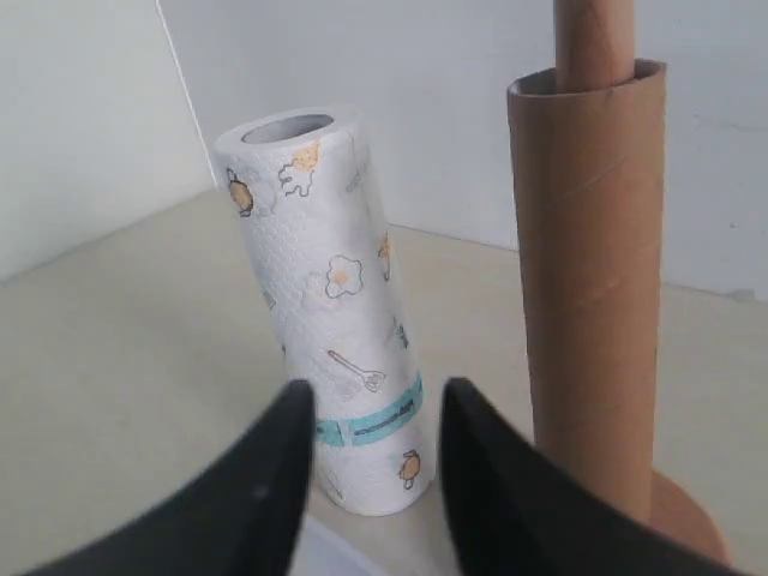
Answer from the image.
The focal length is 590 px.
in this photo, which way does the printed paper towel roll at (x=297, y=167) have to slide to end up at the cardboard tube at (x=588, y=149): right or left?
Right
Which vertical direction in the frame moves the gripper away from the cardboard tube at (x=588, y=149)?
Down
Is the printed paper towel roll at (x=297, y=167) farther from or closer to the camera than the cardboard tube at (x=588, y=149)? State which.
Farther
